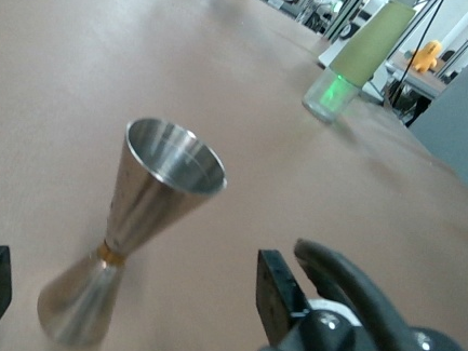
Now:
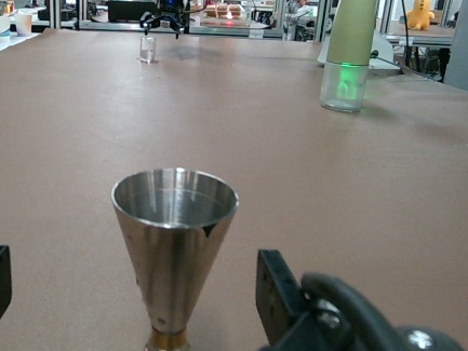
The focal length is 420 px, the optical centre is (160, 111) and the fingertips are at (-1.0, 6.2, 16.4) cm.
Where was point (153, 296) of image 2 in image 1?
[122, 223]
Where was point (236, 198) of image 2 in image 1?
[223, 182]
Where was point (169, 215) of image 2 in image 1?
[161, 165]
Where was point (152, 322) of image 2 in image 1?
[108, 239]
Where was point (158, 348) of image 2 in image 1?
[100, 259]
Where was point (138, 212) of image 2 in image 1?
[139, 150]
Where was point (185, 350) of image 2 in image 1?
[120, 269]
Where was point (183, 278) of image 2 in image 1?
[151, 220]
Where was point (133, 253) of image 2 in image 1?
[123, 185]
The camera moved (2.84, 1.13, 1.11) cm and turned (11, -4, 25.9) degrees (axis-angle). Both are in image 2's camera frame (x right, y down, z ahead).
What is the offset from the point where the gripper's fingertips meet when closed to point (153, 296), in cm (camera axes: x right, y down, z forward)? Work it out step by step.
Match in image 1: (122, 223)
Lens distortion: small
With the camera's turn undone = (122, 223) rotated by (-11, 4, -25.9) degrees = (224, 312)
Parallax in x = 224 - 153 = 71 px
Pixels from centre = 224 - 160 = 64 px
Depth = (focal length · move right - pixels from centre · move ahead) / parallax = (420 · 2.84 - 64 · 1.11) / 71 = (1192.8 - 71.04) / 71 = 1121.76 / 71 = 15.8 cm
Right of the camera = (x - centre x) · depth / focal length = (153 - 160) · 15.8 / 420 = -0.3 cm
Down from the camera = (y - centre y) · depth / focal length = (296 - 111) · 15.8 / 420 = 7.0 cm
Offset = (right, down, depth) - fingertips = (-0.3, 7.0, 15.8) - (-1.0, 6.2, 16.4) = (0.7, 0.8, -0.6) cm
Between the fingers? yes
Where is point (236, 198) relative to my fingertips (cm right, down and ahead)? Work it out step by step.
Match in image 1: (223, 182)
Lens distortion: small
With the camera's turn undone = (223, 182) rotated by (-11, 4, -25.9) degrees = (301, 223)
Parallax in x = 301 - 236 = 65 px
Pixels from centre = 301 - 160 = 141 px
Depth = (focal length · move right - pixels from centre · move ahead) / parallax = (420 · 2.84 - 141 · 1.11) / 65 = (1192.8 - 156.51) / 65 = 1036.29 / 65 = 15.9 cm
Right of the camera = (x - centre x) · depth / focal length = (236 - 160) · 15.9 / 420 = 2.9 cm
Down from the camera = (y - centre y) · depth / focal length = (198 - 111) · 15.9 / 420 = 3.3 cm
Offset = (right, down, depth) - fingertips = (2.9, 3.3, 15.9) - (-1.0, 6.2, 16.4) = (3.9, -2.9, -0.5) cm
Between the fingers? no
